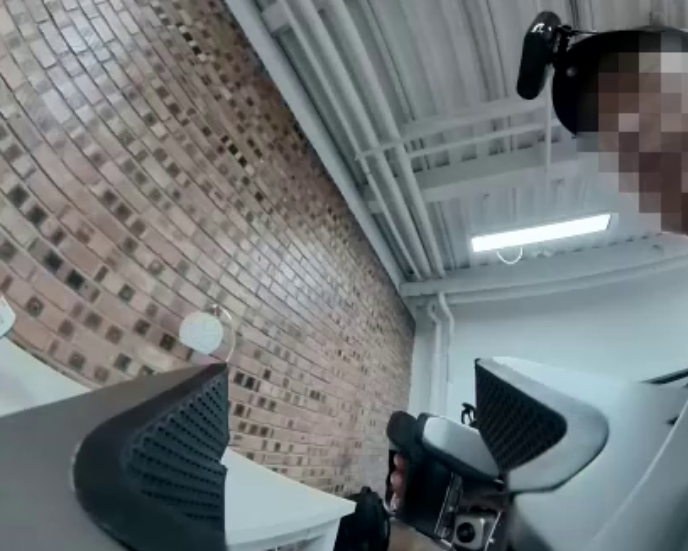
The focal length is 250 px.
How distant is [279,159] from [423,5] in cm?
142.0

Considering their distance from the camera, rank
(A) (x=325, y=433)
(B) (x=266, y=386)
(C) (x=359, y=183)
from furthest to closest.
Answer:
(C) (x=359, y=183) → (A) (x=325, y=433) → (B) (x=266, y=386)

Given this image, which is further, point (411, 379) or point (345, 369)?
point (411, 379)

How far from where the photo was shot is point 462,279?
286.6 centimetres

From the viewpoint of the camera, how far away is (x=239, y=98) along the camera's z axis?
101.3 centimetres

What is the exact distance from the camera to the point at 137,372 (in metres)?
0.66

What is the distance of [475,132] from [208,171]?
1.96 m

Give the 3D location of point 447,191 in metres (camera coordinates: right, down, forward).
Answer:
(0.910, -0.721, 2.059)

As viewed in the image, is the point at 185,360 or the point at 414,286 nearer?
the point at 185,360

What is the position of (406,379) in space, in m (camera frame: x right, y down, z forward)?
(0.743, 1.278, 3.015)

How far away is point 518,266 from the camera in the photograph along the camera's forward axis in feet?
8.77

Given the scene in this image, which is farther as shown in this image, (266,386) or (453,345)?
(453,345)

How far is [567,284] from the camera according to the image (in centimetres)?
243.9

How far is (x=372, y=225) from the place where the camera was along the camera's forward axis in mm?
2354

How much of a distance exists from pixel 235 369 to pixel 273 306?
33.3cm

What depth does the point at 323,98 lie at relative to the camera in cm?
178.4

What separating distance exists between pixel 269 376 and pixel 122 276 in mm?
754

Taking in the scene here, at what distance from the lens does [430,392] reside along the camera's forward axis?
9.852 ft

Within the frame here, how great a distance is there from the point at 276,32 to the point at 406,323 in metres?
3.23

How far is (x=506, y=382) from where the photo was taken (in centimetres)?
6.8

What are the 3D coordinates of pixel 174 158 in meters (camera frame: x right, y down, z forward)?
(-0.622, -0.405, 0.772)

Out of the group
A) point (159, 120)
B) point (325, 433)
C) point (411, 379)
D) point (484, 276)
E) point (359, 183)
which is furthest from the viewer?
point (411, 379)

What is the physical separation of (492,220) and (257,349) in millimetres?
2577
